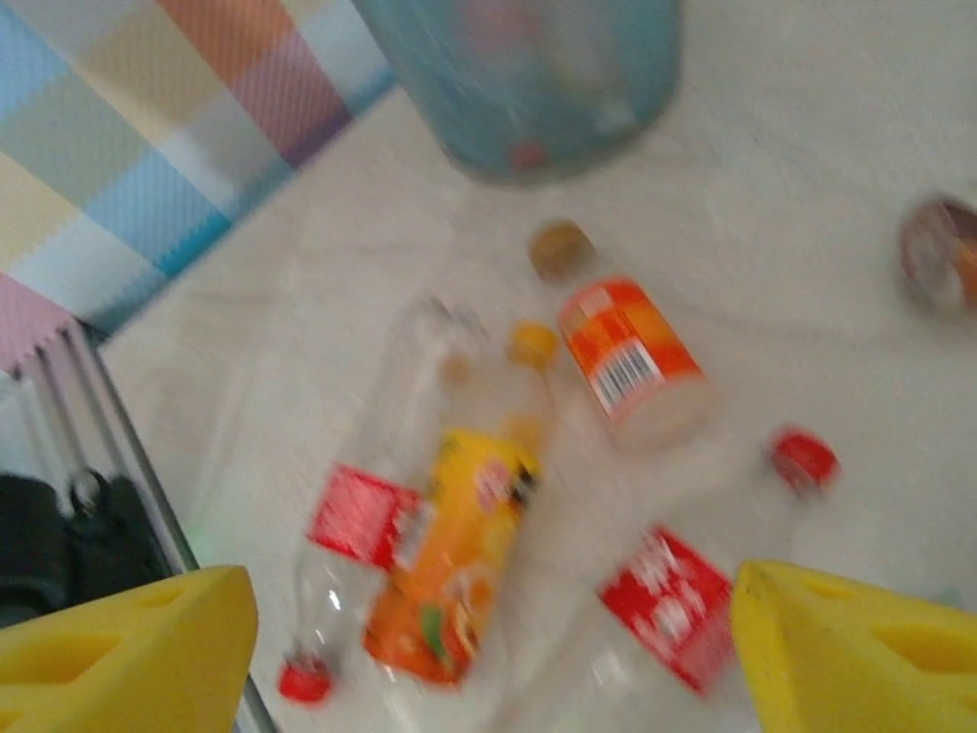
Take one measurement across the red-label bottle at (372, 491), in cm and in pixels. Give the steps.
Physical size ≈ 26.4 cm
Opposite edges: (283, 694), (453, 310)
Apparent size = √((453 - 283)² + (694 - 310)²) = 420 px
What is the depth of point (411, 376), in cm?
42.9
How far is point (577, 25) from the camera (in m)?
0.348
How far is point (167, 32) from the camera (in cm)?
50.4
